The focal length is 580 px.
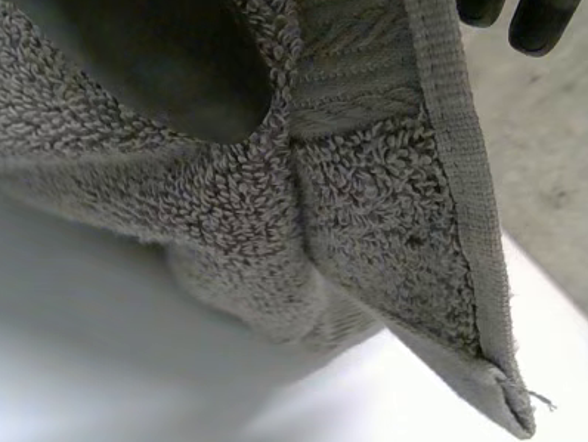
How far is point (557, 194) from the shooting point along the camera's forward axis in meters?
0.643

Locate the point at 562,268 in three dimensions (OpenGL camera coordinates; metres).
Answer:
(0.300, -0.053, -0.647)

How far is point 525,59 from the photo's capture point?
0.651 m

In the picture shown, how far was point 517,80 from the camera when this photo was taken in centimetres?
65.9

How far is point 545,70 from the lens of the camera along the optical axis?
63.8cm

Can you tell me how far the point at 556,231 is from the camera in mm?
648

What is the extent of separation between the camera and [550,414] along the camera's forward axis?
1.506ft

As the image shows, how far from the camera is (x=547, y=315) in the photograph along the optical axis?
0.583 metres

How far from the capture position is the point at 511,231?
0.679 metres

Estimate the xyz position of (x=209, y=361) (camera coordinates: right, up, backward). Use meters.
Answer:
(-0.045, -0.074, -0.315)

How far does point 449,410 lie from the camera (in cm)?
40.1

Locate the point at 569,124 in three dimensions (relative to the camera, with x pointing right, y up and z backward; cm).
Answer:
(30.5, 10.6, -62.8)
